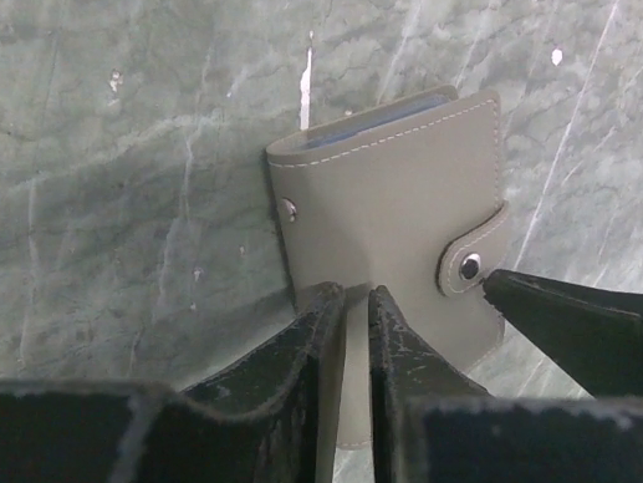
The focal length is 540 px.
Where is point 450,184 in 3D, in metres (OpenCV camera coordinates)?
(0.039, -0.017, 0.158)

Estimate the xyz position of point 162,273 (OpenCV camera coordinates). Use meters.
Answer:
(-0.039, 0.008, 0.139)

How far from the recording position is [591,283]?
0.28 meters

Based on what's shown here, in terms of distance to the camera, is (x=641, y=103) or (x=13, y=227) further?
(x=641, y=103)

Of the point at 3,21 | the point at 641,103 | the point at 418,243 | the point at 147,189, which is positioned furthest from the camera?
the point at 641,103

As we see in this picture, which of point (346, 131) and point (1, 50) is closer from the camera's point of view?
point (1, 50)

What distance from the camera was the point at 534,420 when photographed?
0.03 meters

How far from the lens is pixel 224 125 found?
0.14 meters

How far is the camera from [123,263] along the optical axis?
0.13 meters

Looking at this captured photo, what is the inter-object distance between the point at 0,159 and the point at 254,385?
0.07 metres

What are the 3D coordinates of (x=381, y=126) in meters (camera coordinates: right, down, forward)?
(0.016, -0.031, 0.141)

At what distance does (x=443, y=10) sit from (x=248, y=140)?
0.252ft

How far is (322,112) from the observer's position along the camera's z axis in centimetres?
15.1

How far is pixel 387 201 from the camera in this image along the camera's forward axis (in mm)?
146

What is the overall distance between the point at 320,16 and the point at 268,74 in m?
0.02

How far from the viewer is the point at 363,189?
14.1cm

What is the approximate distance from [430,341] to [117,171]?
0.11 meters

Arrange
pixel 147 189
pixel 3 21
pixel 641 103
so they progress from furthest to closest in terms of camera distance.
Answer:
pixel 641 103 > pixel 147 189 > pixel 3 21

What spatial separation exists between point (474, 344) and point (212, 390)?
0.14 meters

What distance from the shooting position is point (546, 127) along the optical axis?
8.41 inches

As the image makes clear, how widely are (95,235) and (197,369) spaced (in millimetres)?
48

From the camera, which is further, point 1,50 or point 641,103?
point 641,103

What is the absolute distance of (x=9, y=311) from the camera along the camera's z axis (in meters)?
0.12
